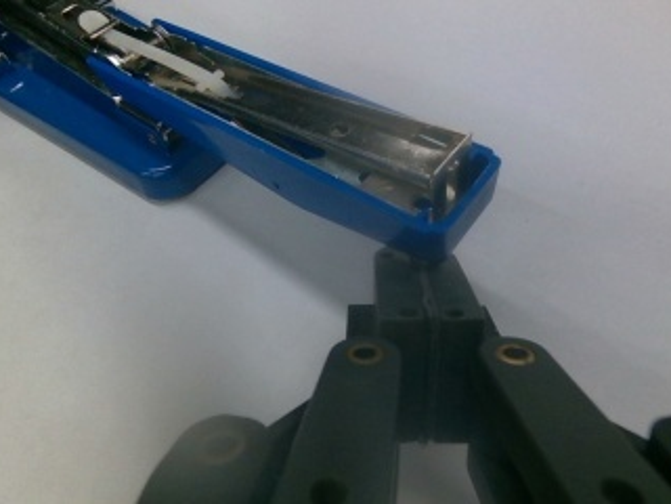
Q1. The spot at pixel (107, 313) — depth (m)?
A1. It's 0.123 meters away.

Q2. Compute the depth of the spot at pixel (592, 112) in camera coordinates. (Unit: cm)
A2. About 14.8 centimeters.

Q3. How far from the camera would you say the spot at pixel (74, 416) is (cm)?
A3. I'd estimate 10.9 centimeters.

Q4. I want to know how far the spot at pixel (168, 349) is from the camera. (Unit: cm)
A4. The spot at pixel (168, 349) sits about 11.6 centimeters away.

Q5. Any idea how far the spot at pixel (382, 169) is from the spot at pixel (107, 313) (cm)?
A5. About 8.2 centimeters apart.

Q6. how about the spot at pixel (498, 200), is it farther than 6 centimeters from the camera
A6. yes

